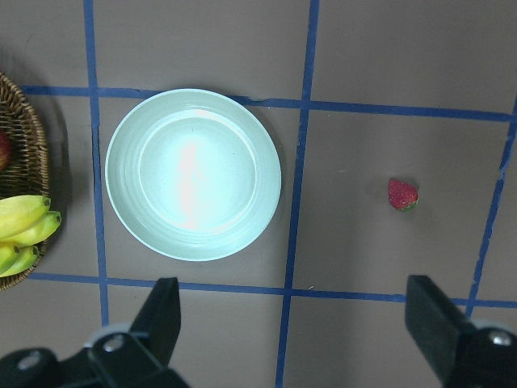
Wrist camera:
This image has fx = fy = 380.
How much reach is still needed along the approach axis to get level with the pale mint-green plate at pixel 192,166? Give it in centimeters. 28.1
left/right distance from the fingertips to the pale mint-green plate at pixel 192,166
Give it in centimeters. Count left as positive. 10.1
